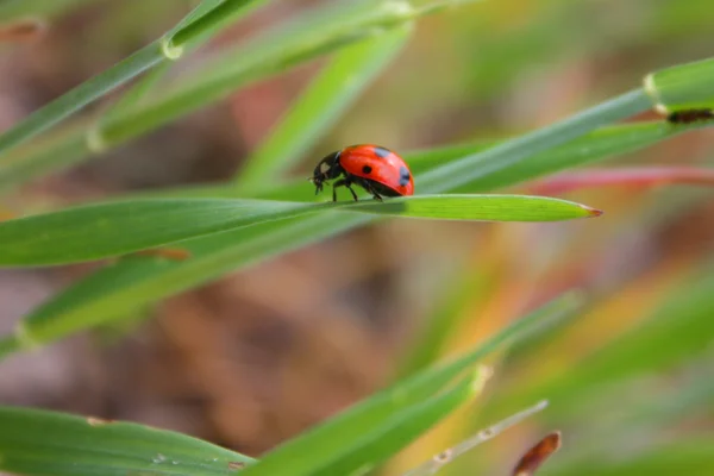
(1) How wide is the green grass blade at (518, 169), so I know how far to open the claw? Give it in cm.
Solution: Approximately 0.3 centimetres.
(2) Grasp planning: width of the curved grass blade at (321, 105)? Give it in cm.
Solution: Roughly 0.4 centimetres.
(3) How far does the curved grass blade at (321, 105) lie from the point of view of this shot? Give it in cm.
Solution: I'd estimate 11.2 centimetres.
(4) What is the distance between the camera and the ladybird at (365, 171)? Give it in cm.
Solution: About 9.6 centimetres from the camera.
